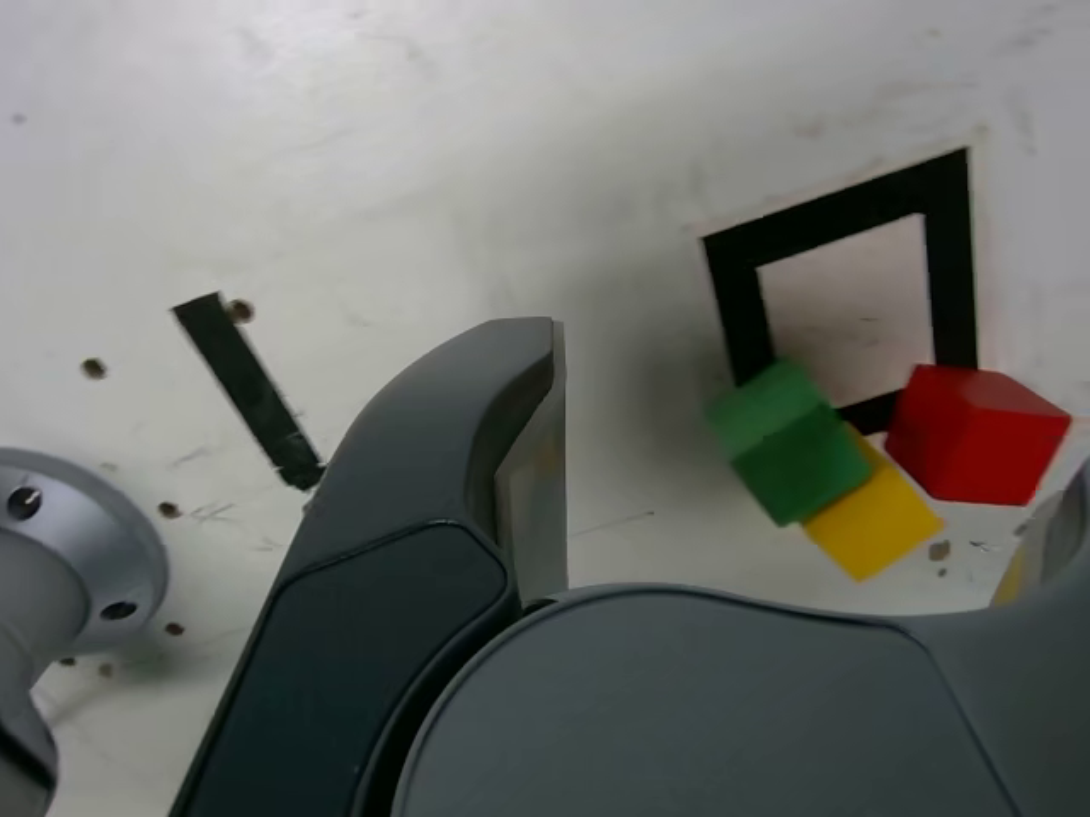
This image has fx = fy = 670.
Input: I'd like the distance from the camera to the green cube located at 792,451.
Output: That's 239mm.
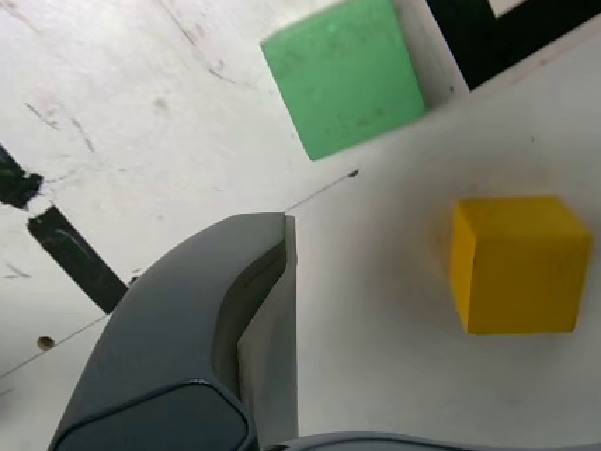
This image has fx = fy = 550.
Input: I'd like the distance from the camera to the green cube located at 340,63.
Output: That's 168mm.
